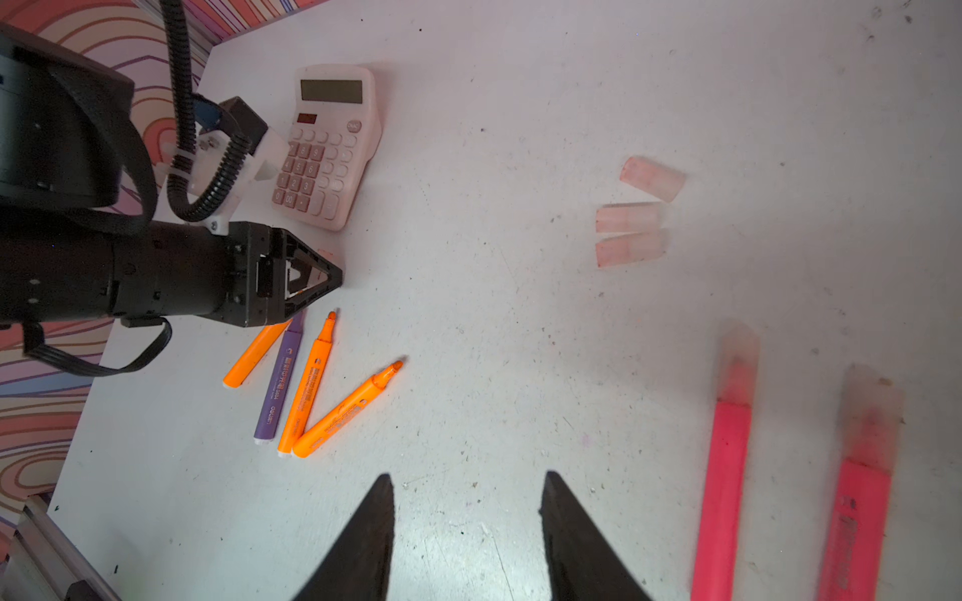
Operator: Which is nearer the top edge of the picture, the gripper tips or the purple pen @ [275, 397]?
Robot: The purple pen @ [275, 397]
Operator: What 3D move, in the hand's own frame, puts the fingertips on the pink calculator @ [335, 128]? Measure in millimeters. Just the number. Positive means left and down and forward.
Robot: 122, -79, 316
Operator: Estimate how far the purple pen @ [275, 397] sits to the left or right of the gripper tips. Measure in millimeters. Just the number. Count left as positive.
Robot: 167
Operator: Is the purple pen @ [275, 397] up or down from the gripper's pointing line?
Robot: down
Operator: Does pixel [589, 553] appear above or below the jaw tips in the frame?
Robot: Below
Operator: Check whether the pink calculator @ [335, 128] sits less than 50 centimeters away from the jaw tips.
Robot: Yes
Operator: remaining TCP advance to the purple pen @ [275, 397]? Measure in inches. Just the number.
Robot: 7.0
